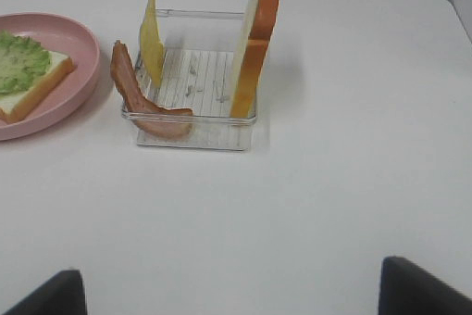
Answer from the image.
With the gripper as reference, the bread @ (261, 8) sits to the right.
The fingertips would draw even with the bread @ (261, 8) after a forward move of 346 mm.
